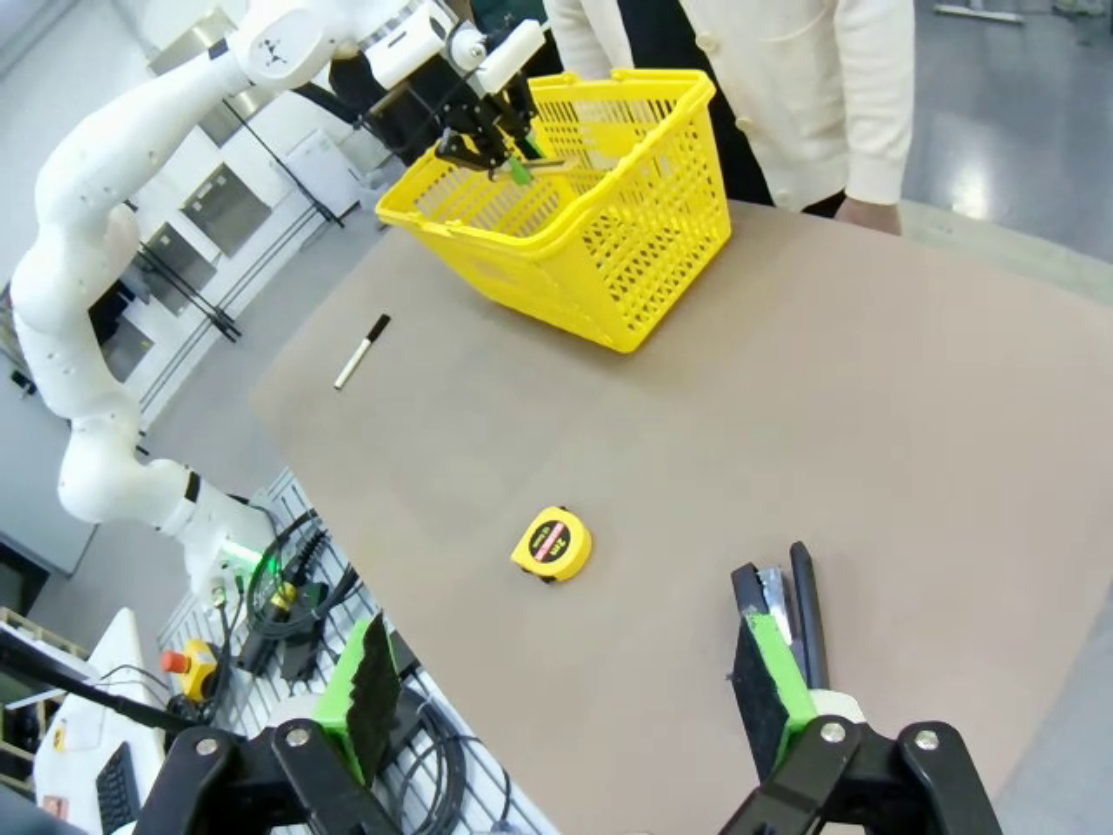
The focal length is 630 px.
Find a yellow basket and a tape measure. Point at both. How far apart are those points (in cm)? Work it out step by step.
Yellow basket: pixel (574, 277), depth ≈ 52.0 cm
Tape measure: pixel (553, 548), depth ≈ 51.7 cm
Gap across the image ≈ 22.7 cm
Depth gap = 52.0 - 51.7 = 0.3 cm
Distance = √(gap across the image² + depth gap²) = √(22.7² + 0.3²) = 22.7 cm
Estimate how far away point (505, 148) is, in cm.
58.8
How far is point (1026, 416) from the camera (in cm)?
38.3
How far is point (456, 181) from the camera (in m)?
0.740
